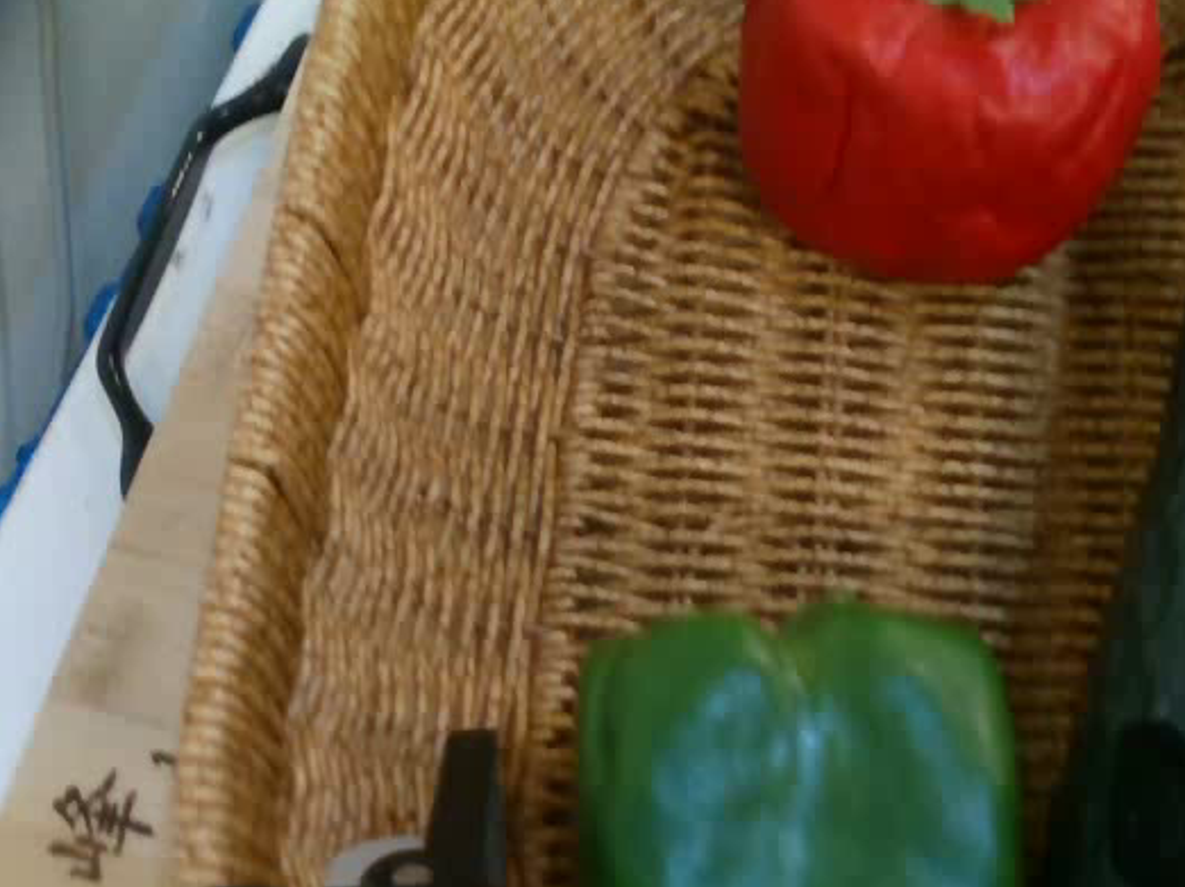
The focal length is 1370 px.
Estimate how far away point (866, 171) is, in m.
0.251
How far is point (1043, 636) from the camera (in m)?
0.262
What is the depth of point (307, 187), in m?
0.223
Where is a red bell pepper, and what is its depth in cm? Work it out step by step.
Position in the image: (950, 119)
Opposite edges: (741, 134), (1138, 134)
Size in the image = 1138 − 741 = 397 px
Actual size ≈ 7.1 cm
Depth = focal length × actual size / size in the image = 1370 × 7.1 / 397 = 24.5 cm
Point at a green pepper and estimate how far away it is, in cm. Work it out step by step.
Position in the image: (795, 817)
Opposite edges: (580, 813), (1015, 783)
Size in the image = √((1015 − 580)² + (813 − 783)²) = 436 px
Actual size ≈ 7.1 cm
Depth = focal length × actual size / size in the image = 1370 × 7.1 / 436 = 22.3 cm
